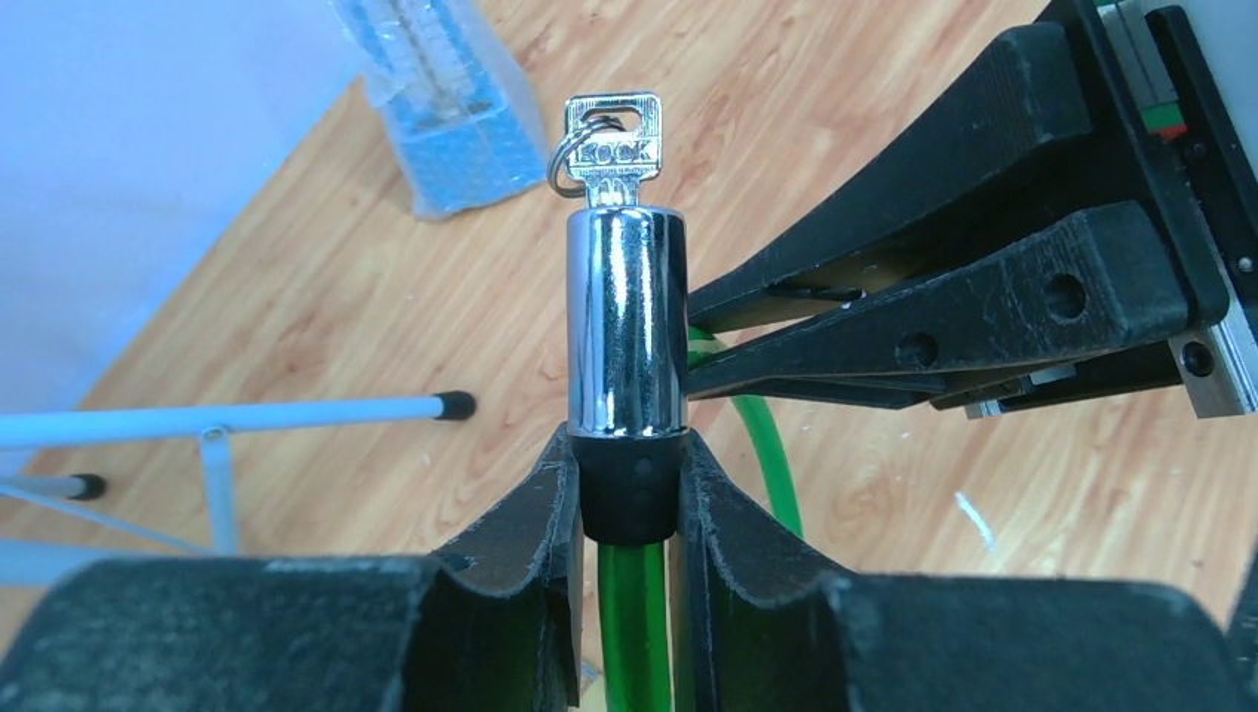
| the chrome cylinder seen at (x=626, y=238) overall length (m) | 0.038 |
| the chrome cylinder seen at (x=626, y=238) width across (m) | 0.020 |
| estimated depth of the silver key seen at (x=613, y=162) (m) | 0.115 |
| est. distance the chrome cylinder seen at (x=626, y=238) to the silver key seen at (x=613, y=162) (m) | 0.017 |
